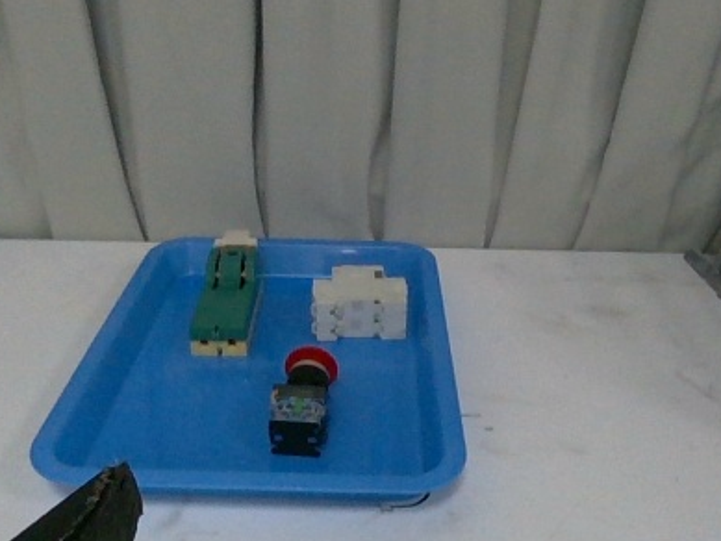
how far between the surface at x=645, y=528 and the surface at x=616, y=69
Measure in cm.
40.5
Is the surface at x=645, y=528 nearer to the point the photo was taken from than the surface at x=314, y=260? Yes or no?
Yes.
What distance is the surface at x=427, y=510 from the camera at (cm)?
43.6
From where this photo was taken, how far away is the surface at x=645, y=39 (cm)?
62.9
